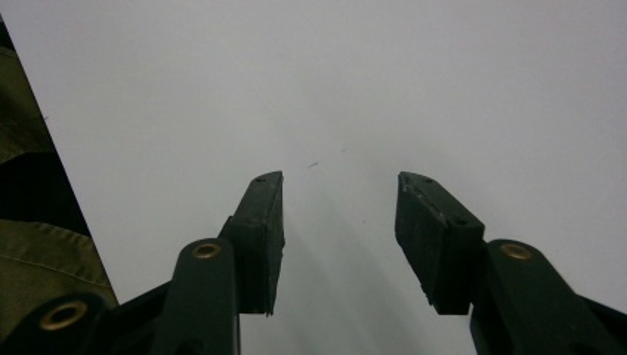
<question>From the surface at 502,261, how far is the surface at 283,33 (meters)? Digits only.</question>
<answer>0.199</answer>
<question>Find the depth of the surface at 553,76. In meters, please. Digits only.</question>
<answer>0.197</answer>
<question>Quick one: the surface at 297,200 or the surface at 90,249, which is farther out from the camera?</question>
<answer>surface at 90,249</answer>
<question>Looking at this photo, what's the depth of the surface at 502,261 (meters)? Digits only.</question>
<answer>0.065</answer>
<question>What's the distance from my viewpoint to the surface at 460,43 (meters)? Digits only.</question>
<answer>0.209</answer>
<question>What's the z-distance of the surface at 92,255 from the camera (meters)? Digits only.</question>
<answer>0.232</answer>
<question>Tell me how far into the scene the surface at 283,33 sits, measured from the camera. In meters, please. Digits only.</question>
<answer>0.217</answer>
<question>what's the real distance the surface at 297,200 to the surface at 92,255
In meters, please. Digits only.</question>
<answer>0.170</answer>
